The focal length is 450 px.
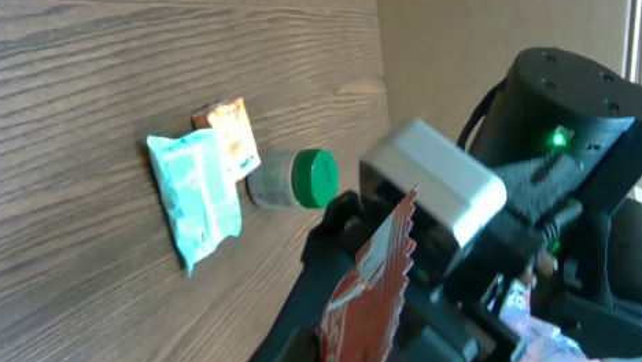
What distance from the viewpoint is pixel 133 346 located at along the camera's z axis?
14.33 inches

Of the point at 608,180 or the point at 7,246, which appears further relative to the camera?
the point at 7,246

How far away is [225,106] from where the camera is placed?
1.425 ft

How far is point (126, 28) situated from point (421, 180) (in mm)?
318

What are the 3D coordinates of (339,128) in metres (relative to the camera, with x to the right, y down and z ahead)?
(0.031, -0.086, 0.728)

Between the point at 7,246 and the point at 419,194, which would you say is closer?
the point at 419,194

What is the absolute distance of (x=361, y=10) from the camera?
0.818 metres

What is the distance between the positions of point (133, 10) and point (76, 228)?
18.1 cm

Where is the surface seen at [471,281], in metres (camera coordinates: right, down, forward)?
(0.061, 0.041, 0.178)

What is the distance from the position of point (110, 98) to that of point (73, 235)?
107mm

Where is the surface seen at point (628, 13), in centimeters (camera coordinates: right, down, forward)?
(51.6, -28.1, 72.8)

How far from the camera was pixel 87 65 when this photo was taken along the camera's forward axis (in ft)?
1.085

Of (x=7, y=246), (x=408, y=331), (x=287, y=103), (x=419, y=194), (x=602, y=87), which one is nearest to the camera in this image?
(x=419, y=194)

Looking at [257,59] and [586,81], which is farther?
[257,59]

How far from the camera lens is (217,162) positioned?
1.355 ft

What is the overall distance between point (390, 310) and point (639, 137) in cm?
17.4

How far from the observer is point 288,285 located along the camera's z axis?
1.906ft

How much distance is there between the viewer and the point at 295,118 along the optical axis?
60.0 centimetres

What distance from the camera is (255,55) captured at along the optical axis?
52.0 cm

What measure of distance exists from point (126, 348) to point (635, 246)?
0.360m

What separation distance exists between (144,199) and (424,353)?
0.287m

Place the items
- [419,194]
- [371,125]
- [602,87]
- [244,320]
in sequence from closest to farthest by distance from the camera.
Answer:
[419,194] → [602,87] → [244,320] → [371,125]

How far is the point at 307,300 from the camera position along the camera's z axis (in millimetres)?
171
